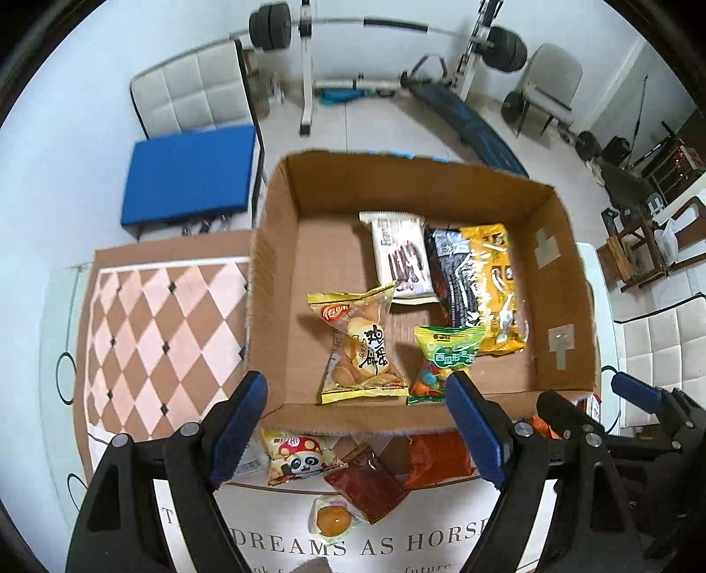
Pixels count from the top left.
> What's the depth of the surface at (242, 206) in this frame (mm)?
642
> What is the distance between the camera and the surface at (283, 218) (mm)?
273
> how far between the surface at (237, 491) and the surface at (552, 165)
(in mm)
2335
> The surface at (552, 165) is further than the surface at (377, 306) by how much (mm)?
1180
